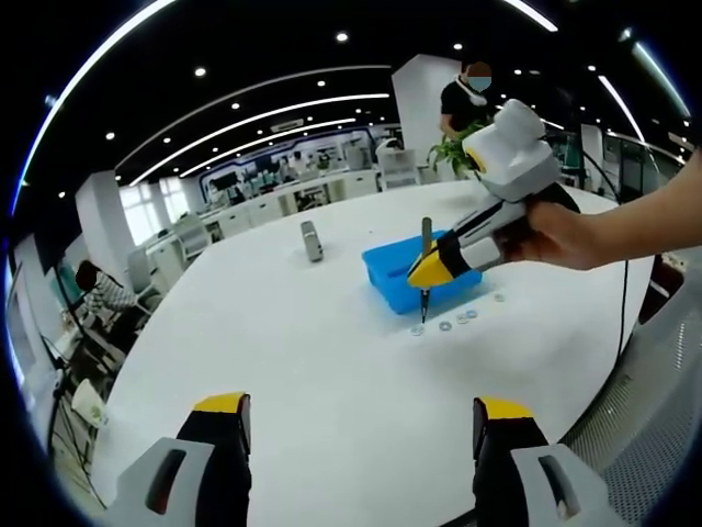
> Between point (x=278, y=475) and point (x=187, y=384), what's closest to the camera?
point (x=278, y=475)
> Depth comparison between the washers seen at (x=444, y=325) and point (x=545, y=373): which is farther?
the washers seen at (x=444, y=325)
> What's the camera's distance to point (x=280, y=453)? Measure in centimetres. A rough figure will do.
16 centimeters
> How far away does point (x=258, y=458) sit from the point where this was shot? Measure in centimetres. A rough figure will do.
16 centimeters
> I'm wondering how far point (x=187, y=384) is from the washers seen at (x=444, y=325). Measure in centimetres. A rough figure will do.
37 centimeters
> What's the z-distance of point (x=246, y=435) from the camera? Measure in centimetres. A rough figure will do.
8 centimeters
